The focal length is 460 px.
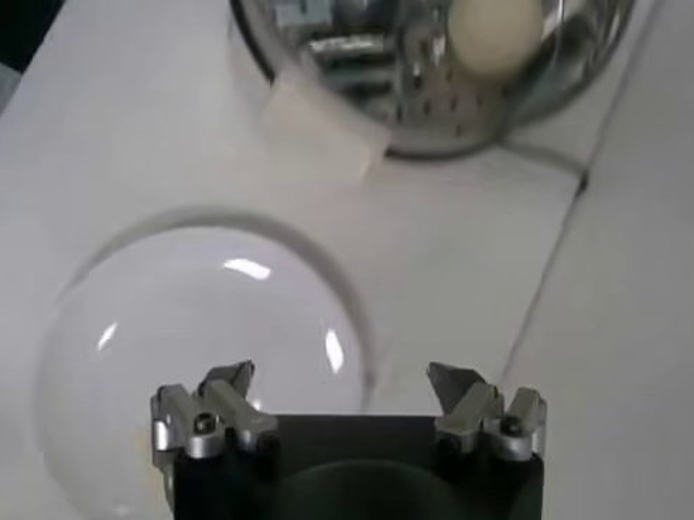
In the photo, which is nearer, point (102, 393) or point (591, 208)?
point (102, 393)

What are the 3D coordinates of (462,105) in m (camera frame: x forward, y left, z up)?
(0.383, -0.094, 0.126)

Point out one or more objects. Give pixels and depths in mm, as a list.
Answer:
- plate [147, 311]: 446 mm
- steamer [430, 84]: 379 mm

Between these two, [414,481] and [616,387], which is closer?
[414,481]

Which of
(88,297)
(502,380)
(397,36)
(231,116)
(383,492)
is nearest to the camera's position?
(383,492)

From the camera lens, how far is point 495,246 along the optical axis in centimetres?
54.8

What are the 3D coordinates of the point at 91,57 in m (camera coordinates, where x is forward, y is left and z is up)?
(0.446, 0.256, 0.203)

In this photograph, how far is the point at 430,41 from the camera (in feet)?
1.229

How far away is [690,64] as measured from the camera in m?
0.541

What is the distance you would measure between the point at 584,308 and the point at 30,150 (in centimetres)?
60.7

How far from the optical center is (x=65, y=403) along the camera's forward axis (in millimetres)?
425

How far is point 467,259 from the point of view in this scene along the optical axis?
1.768 ft

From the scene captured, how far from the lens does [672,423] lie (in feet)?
1.768

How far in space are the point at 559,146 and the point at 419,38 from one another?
0.932 ft

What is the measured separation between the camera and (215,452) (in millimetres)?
139

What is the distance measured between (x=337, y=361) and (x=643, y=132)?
441mm

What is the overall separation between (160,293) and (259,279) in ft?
0.322

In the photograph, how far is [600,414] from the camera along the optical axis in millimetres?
528
